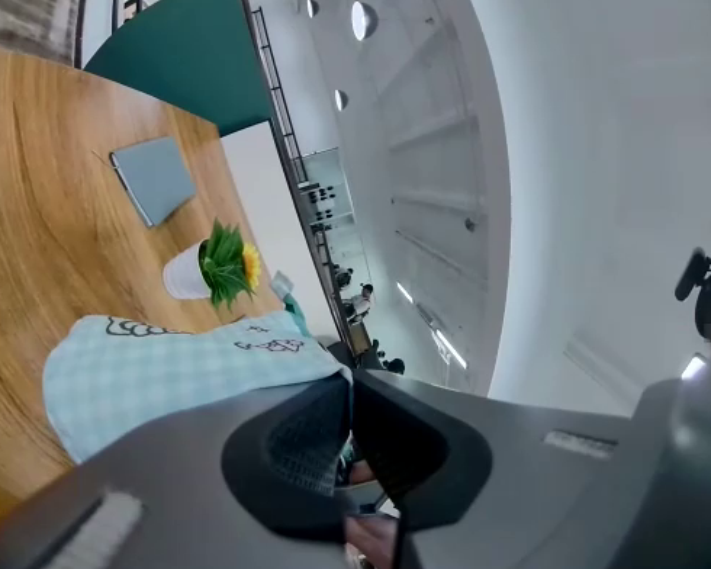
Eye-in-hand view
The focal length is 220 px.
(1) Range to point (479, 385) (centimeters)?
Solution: Approx. 213 cm.
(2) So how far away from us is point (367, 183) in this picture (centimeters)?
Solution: Approx. 542 cm.
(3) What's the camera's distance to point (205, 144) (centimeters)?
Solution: Approx. 53 cm.
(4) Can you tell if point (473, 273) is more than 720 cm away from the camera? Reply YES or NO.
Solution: NO.
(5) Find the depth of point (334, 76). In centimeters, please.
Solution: Approx. 379 cm.
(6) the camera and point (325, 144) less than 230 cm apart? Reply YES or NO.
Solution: NO.
